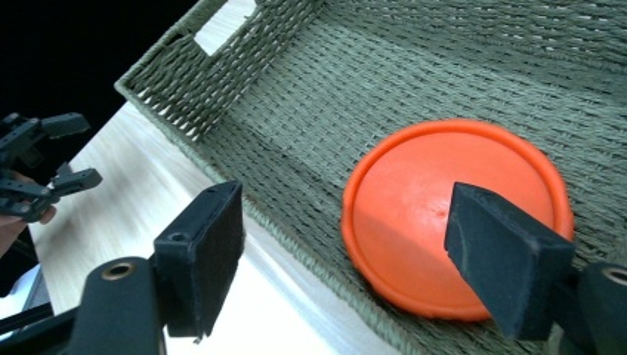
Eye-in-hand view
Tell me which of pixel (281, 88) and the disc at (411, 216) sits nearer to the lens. the disc at (411, 216)
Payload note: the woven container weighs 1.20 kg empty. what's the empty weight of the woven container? 1.20 kg
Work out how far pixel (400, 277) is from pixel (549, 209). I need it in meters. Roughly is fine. ~0.11 metres
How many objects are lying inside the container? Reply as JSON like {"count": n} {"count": 1}
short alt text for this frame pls Orange disc in a woven basket
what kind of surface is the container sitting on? Pale wood-look tabletop
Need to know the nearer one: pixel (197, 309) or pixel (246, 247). pixel (197, 309)
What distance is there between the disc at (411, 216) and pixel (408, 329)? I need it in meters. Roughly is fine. ~0.08 metres
